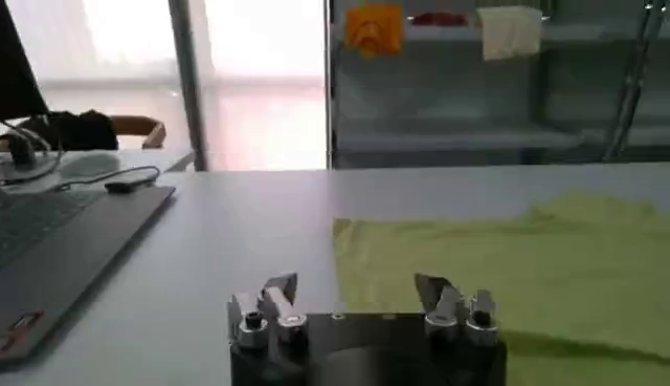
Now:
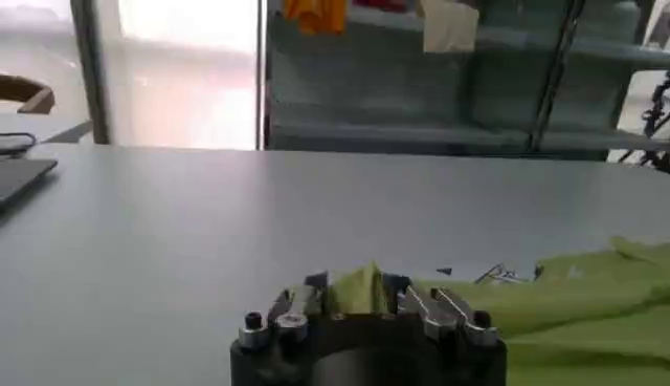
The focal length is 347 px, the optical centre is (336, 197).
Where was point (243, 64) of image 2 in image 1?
[314, 88]
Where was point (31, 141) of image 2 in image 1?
[157, 172]
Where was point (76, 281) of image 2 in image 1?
[193, 272]
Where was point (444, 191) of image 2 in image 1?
[486, 200]
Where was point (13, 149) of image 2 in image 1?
[146, 179]
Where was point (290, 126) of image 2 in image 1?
[355, 141]
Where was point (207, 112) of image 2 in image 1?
[284, 133]
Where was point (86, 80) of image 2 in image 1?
[187, 114]
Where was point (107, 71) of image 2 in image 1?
[203, 105]
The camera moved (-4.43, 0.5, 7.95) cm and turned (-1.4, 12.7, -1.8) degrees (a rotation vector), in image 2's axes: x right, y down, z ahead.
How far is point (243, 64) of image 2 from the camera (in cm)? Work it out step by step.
Same point in image 1: (314, 88)
Lens distortion: small
Corrected for the turn = (314, 88) rotated by (1.4, -12.7, 1.8) degrees = (238, 72)
Parallax in y = 72 - 64 = 8 px, too small to triangulate
Estimated depth ≈ 155.4 cm
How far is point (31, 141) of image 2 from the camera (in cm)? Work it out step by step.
Same point in image 1: (157, 172)
Lens distortion: small
Corrected for the turn = (157, 172) rotated by (1.4, -12.7, 1.8) degrees = (46, 151)
Parallax in x = 46 - 31 = 15 px
Pixels from centre = 46 - 336 = -290 px
Depth = (focal length × move right - pixels from centre × move ahead) / parallax = (347 × (-4.43) - (-290) × 7.95) / 15 = (-1537.21 - (-2305.5)) / 15 = 768.29 / 15 = 51.2 cm
